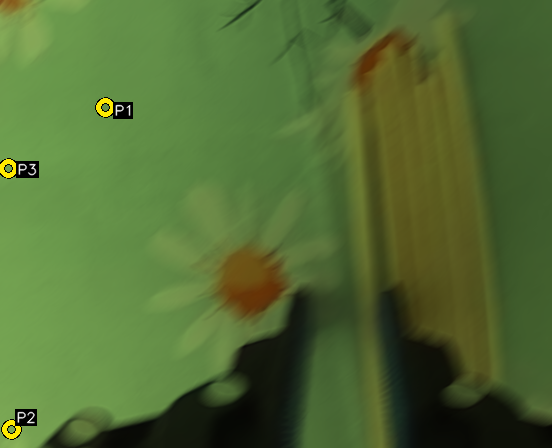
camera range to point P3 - 13 cm
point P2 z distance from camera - 13 cm
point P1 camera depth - 13 cm
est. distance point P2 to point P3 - 9 cm
